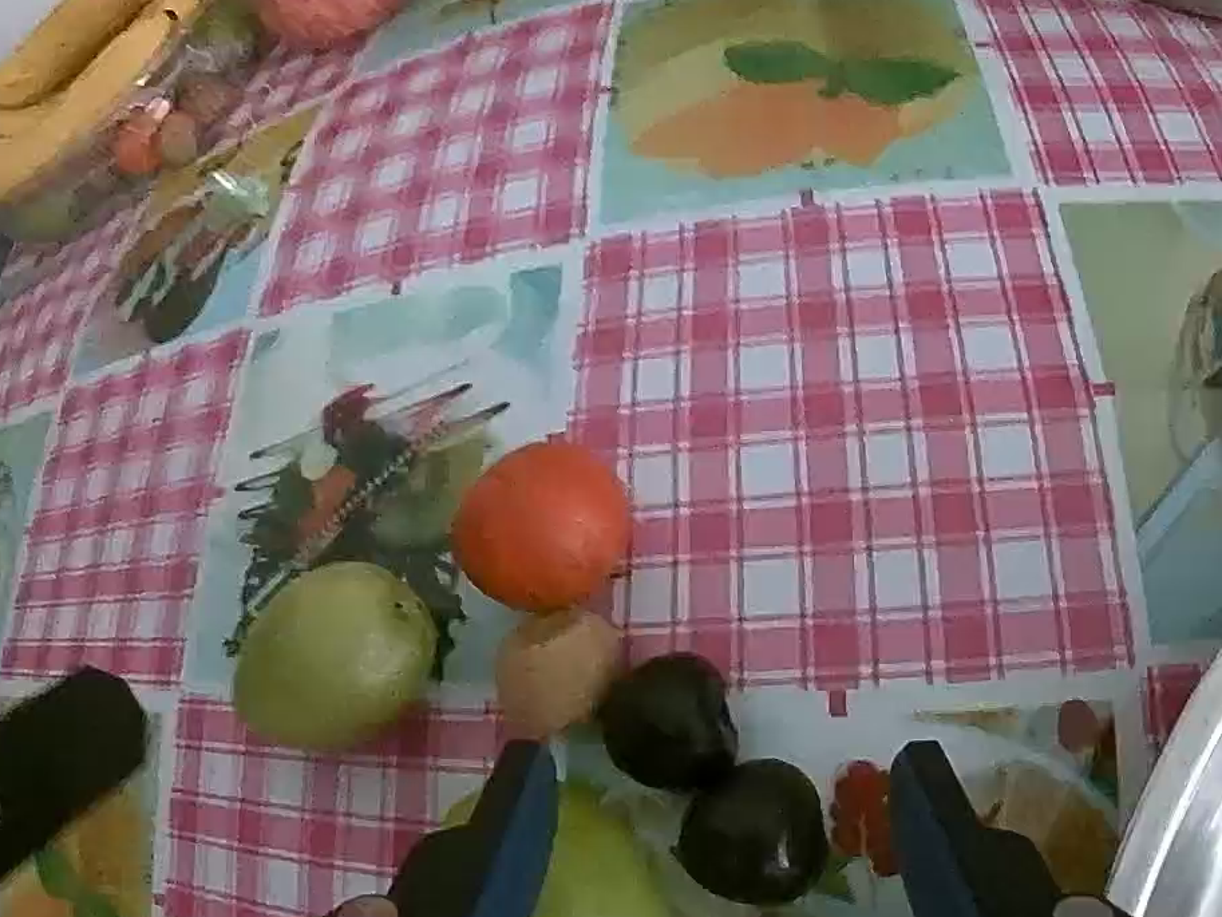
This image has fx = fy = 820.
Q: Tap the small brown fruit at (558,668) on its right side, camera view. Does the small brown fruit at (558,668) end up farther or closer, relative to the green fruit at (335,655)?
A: Closer.
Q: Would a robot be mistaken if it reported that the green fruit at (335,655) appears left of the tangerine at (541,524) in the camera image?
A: No.
